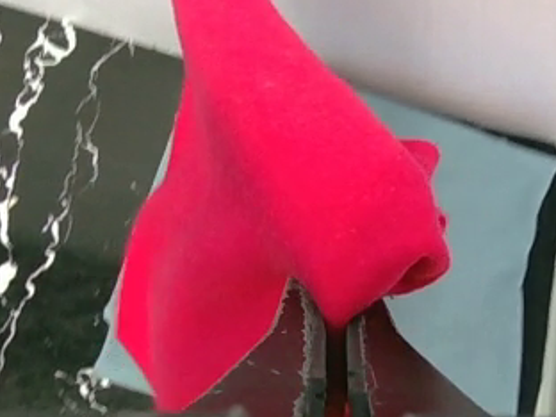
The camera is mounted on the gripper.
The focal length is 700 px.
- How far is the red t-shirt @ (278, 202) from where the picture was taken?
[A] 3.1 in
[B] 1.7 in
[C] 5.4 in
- [C]
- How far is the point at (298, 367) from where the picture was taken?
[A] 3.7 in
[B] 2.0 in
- [A]
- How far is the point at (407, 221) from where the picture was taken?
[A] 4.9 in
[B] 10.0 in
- [A]
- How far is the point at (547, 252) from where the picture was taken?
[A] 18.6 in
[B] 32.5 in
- [A]
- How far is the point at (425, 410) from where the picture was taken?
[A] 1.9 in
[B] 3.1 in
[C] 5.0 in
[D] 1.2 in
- [B]
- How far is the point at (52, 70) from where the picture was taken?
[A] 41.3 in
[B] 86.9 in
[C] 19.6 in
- [C]
